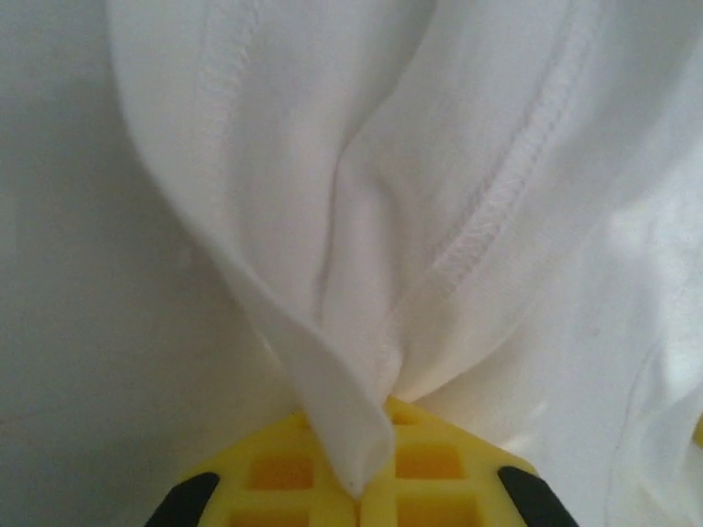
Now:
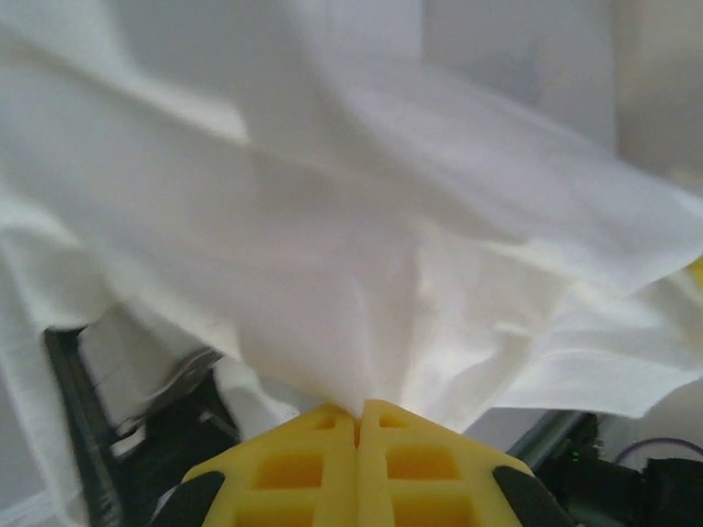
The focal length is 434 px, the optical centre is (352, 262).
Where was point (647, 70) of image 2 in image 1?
out of view
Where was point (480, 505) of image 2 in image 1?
on the gripper
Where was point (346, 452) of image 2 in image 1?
on the gripper
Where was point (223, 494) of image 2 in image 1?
on the gripper
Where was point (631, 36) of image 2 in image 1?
out of view
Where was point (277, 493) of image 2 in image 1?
on the gripper
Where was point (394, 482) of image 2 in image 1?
on the gripper
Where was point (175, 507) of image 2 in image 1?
on the gripper
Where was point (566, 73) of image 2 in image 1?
out of view
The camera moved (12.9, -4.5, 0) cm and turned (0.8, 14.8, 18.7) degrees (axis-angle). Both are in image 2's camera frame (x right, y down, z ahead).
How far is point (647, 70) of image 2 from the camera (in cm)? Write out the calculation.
Match in image 1: out of view, so can't triangulate
Depth by eye ≈ 58.1 cm
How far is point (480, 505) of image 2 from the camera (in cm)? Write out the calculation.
Match in image 1: it moves with the camera, so can't triangulate
Depth by eye ≈ 5.7 cm
